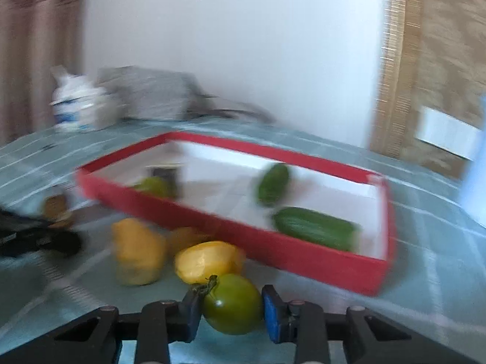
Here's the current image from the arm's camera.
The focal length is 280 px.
Q1. From this view, does the green tomato at (233,306) appear narrower than 6 cm?
A1. yep

Q2. Is the tray at (220,173) supposed to come closer to the camera or go farther from the camera to get to the green tomato at (233,306)?
A2. closer

Q3. Compared to the green tomato at (233,306), which way vertically is the tray at (220,173) in the image, down or up?
A3. up

